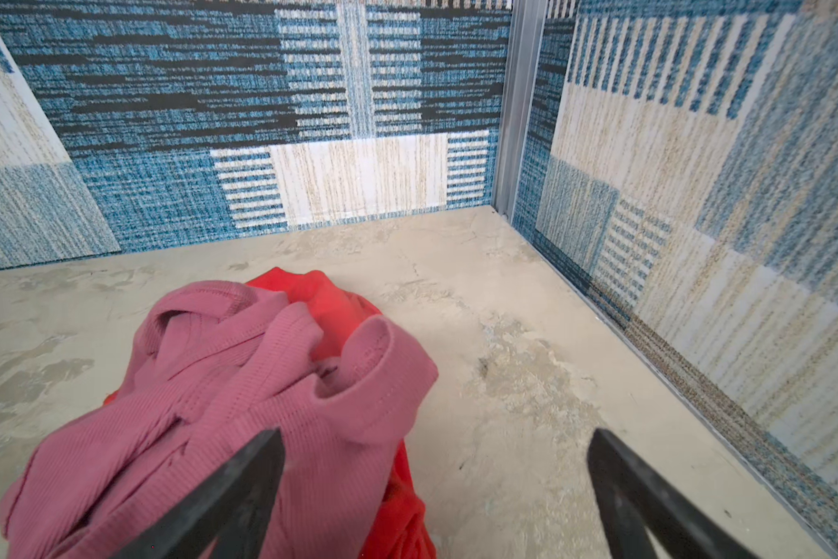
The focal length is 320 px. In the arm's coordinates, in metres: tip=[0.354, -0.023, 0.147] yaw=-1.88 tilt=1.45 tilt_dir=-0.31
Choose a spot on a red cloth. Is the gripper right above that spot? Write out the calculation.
Red cloth: pixel (397, 538)
Going straight down, the gripper lands: below the image
Gap right in the image ≈ -0.012 m
Gap up in the image ≈ -0.004 m
Image right, in the arm's axes = (cos(yaw), sin(yaw)) = (cos(-1.88), sin(-1.88)) = (-0.304, -0.953)
Image up, in the arm's axes = (-sin(yaw), cos(yaw)) = (0.953, -0.304)
Move = gap right × image right + gap up × image up = -0.012 × (-0.304, -0.953) + (-0.004) × (0.953, -0.304) = (0.000, 0.013) m
Target = tip + move = (0.354, -0.023) + (0.000, 0.013) = (0.354, -0.010) m
Distance to move = √(0.000² + 0.013²) = 0.013 m
Lined up (within 0.02 m)? 0.013 < 0.02, so yes
